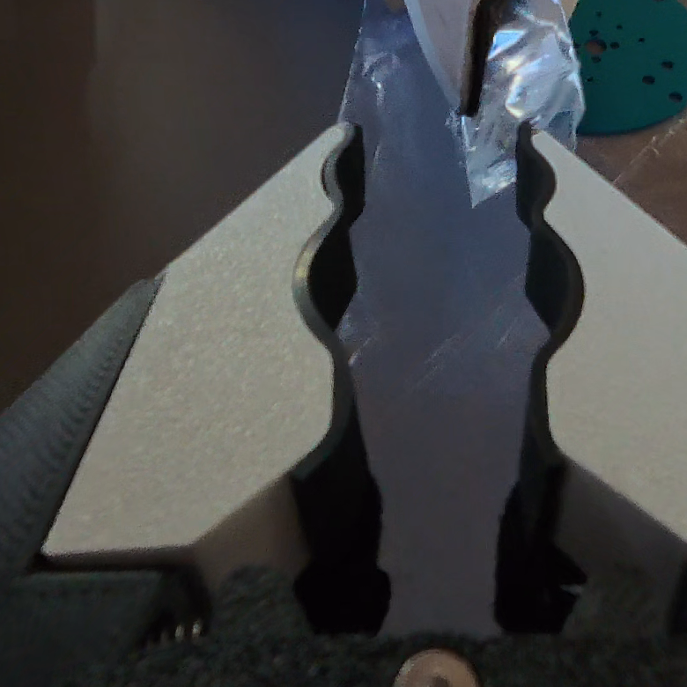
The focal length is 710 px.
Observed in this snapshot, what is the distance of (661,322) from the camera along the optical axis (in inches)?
3.25

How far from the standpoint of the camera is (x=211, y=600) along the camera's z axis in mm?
73

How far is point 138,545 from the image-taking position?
71 millimetres

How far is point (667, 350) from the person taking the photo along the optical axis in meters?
0.079

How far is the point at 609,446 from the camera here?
7.2 cm
